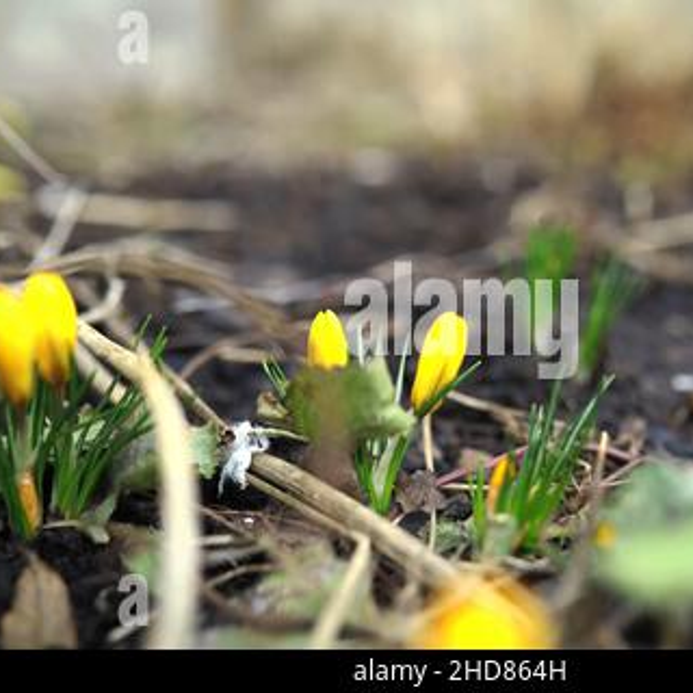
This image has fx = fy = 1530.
**Question:** How far away does the fallen branch at (174, 514) sit from the point where this was shot? I need it in cm. Tell me briefly.
**Answer:** The camera is 44.1 centimetres from the fallen branch at (174, 514).

**Question:** Find the real distance, not the image one, between the fallen branch at (174, 514) and the young shoot at (531, 479). I need it in cm. Tell me briefly.
**Answer:** Looks like 13.2 centimetres.

**Question:** what is distance between point (3, 553) and the dry stick on ground at (302, 488)
I need it in cm. Tell me briefly.
**Answer:** I'd say 10.4 centimetres.

**Question:** How far is the dry stick on ground at (302, 488) from me, looking through this camera? I need it in cm. Tell me briefly.
**Answer:** 54.6 centimetres.

**Question:** From this vantage point, how far off is the young shoot at (531, 479)? I need it in cm. Tell me briefly.
**Answer:** Around 51.8 centimetres.

